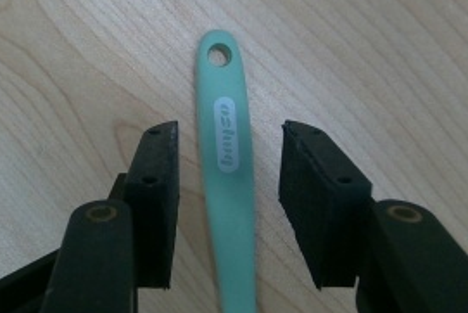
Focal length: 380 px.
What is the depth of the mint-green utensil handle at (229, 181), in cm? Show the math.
Actual span ~ 1.6 cm
Opposite edges: (205, 184), (253, 180)
Apparent span = sqrt((253 - 205)**2 + (184 - 180)**2) = 48 px
Distance = focal length * actual span / apparent span = 380 * 1.6 / 48 = 12.7 cm
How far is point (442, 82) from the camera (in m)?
0.136
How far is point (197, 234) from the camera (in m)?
0.133
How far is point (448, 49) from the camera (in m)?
0.136
